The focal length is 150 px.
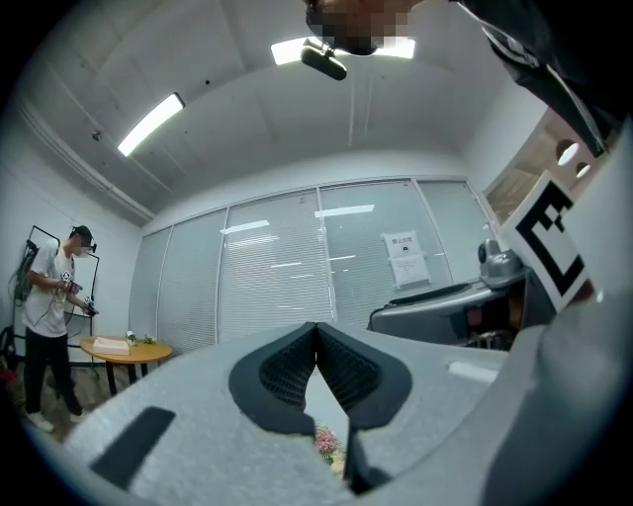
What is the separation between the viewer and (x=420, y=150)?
1.63 meters

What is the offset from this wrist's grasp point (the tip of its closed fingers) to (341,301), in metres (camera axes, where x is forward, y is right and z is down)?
(1.010, 0.186, 0.351)

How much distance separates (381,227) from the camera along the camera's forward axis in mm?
1301

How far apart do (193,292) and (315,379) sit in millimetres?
1438

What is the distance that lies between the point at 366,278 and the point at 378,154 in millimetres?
1593

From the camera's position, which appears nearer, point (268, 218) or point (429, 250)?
point (429, 250)

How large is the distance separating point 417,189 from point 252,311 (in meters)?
2.06

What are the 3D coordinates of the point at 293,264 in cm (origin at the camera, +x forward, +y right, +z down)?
(127.1, -20.2, 12.3)

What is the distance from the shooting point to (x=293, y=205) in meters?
1.50

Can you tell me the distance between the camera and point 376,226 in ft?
4.29

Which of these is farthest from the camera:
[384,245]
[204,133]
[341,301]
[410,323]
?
[204,133]

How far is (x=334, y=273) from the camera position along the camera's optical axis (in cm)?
120.6

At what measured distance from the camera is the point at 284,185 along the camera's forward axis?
161.9 cm

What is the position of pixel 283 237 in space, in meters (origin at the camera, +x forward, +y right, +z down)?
(1.371, -0.311, -0.116)

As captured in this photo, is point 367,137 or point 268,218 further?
point 367,137

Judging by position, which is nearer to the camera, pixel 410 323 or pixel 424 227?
pixel 410 323

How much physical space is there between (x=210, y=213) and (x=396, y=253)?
2.11 metres

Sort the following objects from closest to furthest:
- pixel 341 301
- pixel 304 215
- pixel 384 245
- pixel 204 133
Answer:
pixel 341 301 → pixel 384 245 → pixel 304 215 → pixel 204 133

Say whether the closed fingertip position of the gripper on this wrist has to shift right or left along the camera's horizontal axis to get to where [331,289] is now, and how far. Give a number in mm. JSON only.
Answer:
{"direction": "right", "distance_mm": 111}

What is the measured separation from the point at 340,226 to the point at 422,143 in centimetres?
198.0

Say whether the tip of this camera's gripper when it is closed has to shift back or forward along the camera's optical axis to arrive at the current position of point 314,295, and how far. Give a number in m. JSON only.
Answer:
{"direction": "forward", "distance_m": 1.048}

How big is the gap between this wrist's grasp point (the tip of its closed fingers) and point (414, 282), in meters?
1.29

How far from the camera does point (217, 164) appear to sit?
201.7cm

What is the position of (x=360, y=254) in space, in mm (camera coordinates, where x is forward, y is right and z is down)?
(1235, 369, 37)

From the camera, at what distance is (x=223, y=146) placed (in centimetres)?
188.8

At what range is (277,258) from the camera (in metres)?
1.30

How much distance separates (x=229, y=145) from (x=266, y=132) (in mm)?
640
